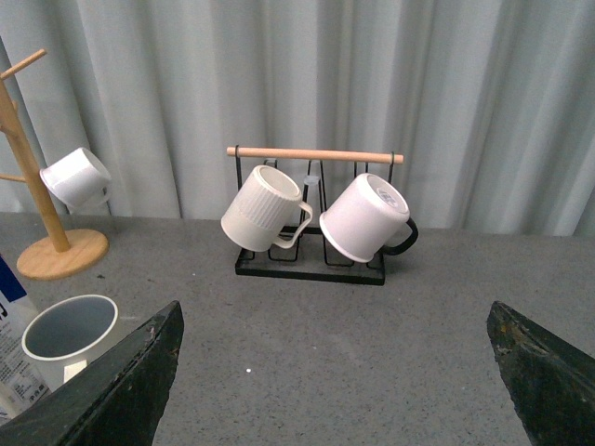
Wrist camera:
[INFO] farther object (the cup @ x=70, y=330 | point x=281, y=175): point x=281, y=175
[INFO] farther object (point x=29, y=343 | point x=123, y=67): point x=123, y=67
[INFO] farther object (point x=360, y=47 | point x=255, y=225): point x=360, y=47
